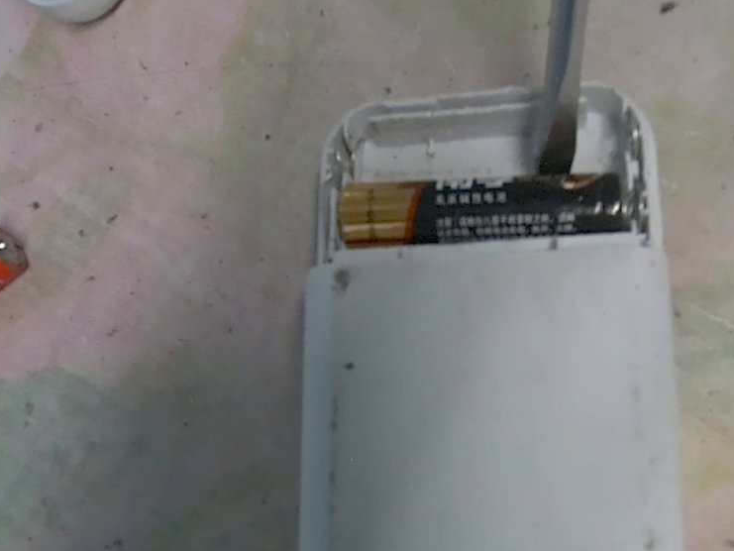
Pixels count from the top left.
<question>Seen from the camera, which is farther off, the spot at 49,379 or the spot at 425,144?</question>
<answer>spot at 49,379</answer>
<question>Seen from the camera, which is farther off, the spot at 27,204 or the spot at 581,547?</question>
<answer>spot at 27,204</answer>
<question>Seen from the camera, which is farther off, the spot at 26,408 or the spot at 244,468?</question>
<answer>spot at 26,408</answer>
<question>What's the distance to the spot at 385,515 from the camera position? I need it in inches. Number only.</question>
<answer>3.5</answer>
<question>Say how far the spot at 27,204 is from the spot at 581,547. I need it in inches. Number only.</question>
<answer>5.2</answer>
